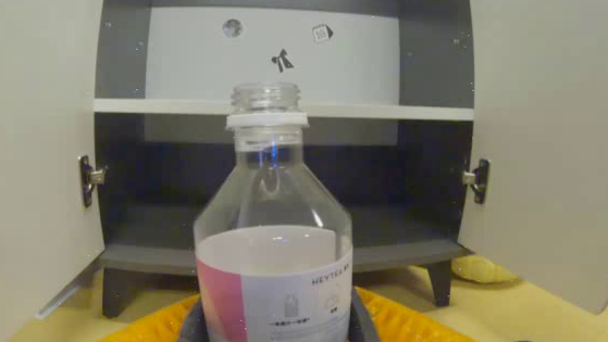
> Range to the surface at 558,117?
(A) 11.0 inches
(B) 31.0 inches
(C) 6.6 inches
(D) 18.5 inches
A
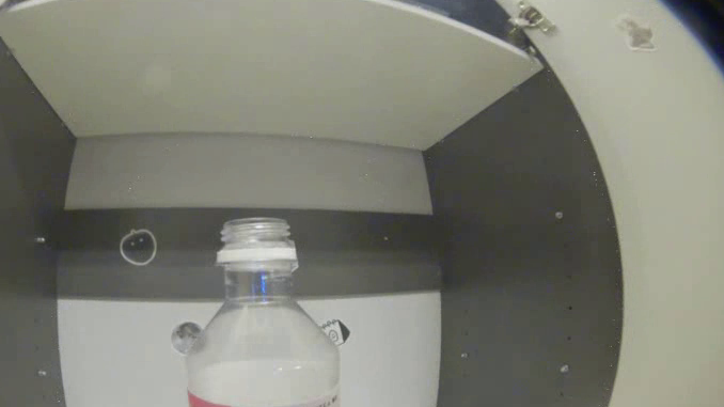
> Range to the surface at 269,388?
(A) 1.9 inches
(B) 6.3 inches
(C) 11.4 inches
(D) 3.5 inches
D
